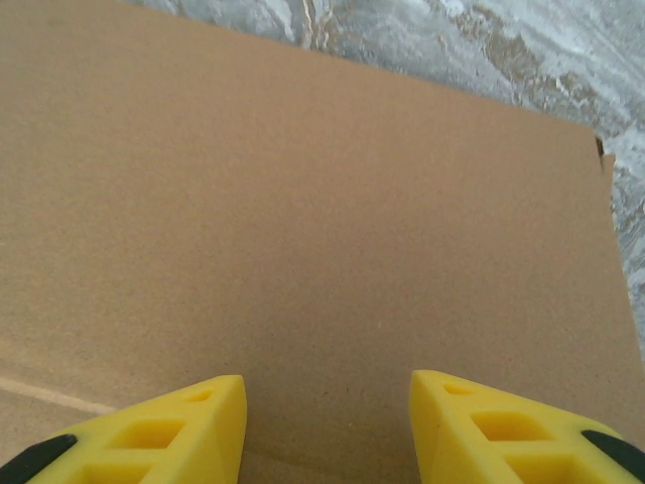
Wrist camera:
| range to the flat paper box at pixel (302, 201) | 13.8 cm |
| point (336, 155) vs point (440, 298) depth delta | 2.2 cm |
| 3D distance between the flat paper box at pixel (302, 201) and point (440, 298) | 5.7 cm |
